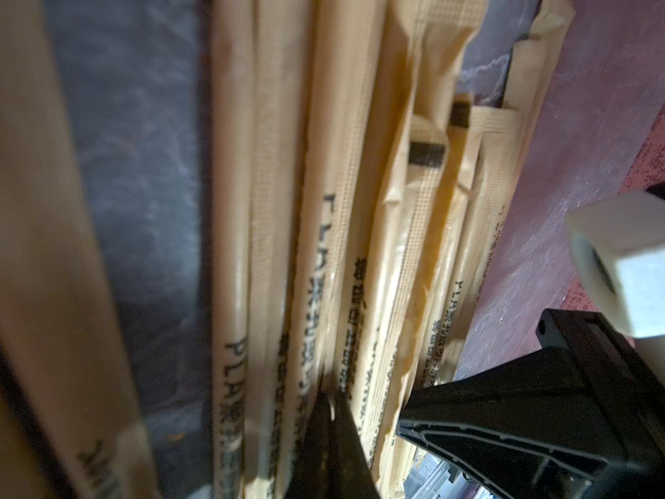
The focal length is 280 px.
Say the depth of point <479, 173>. Reply in plain English.
The camera sees point <479, 173> at a depth of 10.1 centimetres.

What's the z-distance of point <398, 169> from the camera? Reply in plain English.
Relative to the camera, point <398, 169> sits at a depth of 6.6 centimetres.

Of point <607, 210> and point <418, 439>, which has the smaller depth? Reply in plain English.
In the comparison between point <607, 210> and point <418, 439>, the closer to the camera is point <607, 210>.

At what distance from the camera does point <426, 75> appear? Reply in plain English.
The estimated depth of point <426, 75> from the camera is 6.5 centimetres.

How far away does point <407, 107> sit from the point where this was shot? Reply in plain English.
The depth of point <407, 107> is 6.0 centimetres.

